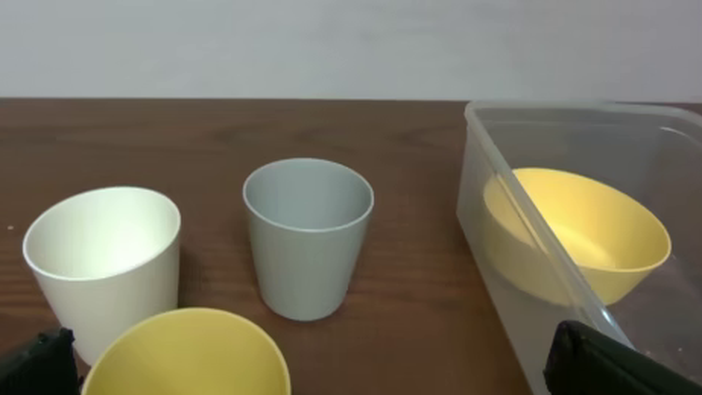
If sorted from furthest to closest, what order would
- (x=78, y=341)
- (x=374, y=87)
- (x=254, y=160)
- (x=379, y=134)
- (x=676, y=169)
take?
(x=374, y=87) → (x=379, y=134) → (x=254, y=160) → (x=676, y=169) → (x=78, y=341)

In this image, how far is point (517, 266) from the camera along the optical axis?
0.290 m

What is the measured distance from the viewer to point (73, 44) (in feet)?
1.698

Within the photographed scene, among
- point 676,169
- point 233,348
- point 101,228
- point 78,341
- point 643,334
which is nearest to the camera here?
point 233,348

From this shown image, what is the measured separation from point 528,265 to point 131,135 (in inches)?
15.81

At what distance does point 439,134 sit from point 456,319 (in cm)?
27.0

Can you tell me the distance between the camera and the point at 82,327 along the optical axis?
0.240 metres

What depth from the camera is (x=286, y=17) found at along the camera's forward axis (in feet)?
1.750

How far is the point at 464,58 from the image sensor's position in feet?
1.944

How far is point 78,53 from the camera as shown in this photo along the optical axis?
0.524 metres

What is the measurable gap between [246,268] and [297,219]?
54 mm

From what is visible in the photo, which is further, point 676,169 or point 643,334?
point 676,169

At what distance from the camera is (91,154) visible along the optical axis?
45.7 centimetres

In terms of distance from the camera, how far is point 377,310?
1.090 ft

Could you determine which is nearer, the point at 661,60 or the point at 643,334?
the point at 643,334

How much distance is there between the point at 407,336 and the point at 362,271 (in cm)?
6.3

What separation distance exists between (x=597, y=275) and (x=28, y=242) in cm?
32.0

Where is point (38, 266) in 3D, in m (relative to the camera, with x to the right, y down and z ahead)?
(-0.156, 0.035, 0.233)

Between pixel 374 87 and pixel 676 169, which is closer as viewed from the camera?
pixel 676 169

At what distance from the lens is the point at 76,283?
0.217 m

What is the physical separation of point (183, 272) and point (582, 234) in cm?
29.9

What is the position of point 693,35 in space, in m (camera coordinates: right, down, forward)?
(0.404, -0.193, 0.614)

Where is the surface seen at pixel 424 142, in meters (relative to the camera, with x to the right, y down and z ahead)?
(0.078, -0.060, 0.539)
